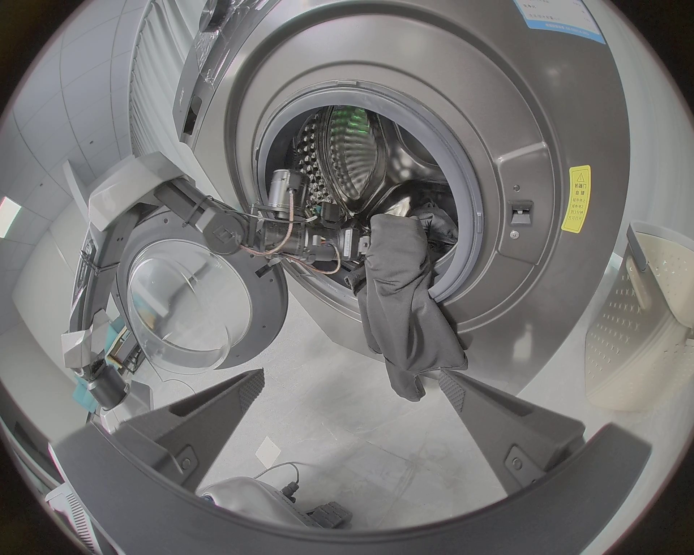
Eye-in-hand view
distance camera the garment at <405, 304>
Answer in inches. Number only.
10.3
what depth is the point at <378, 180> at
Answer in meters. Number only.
0.452
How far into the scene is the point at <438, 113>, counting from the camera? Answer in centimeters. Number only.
10.4
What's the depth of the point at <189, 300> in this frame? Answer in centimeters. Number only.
33.0
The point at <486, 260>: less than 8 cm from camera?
No.
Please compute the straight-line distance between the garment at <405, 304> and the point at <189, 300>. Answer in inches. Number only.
16.9
